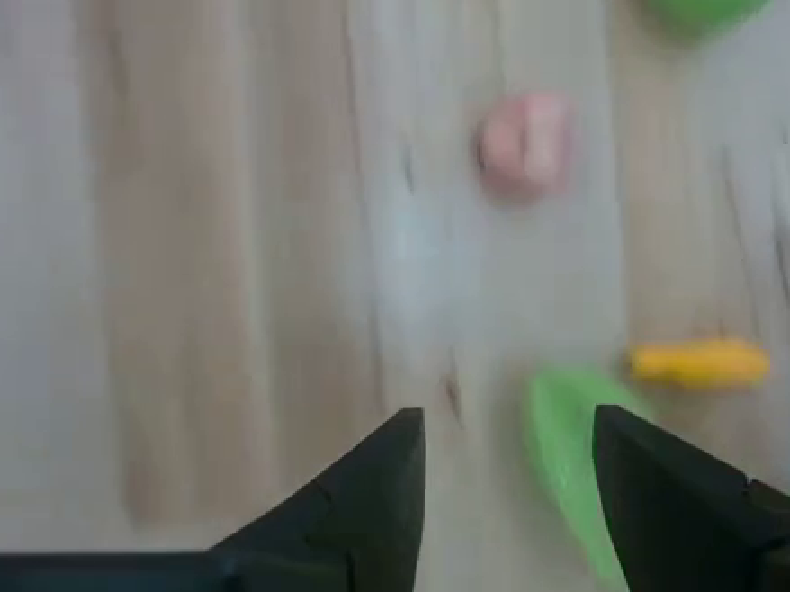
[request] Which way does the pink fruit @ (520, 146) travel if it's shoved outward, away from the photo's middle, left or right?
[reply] right
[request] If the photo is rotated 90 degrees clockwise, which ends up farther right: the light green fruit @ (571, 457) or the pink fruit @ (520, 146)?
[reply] the pink fruit
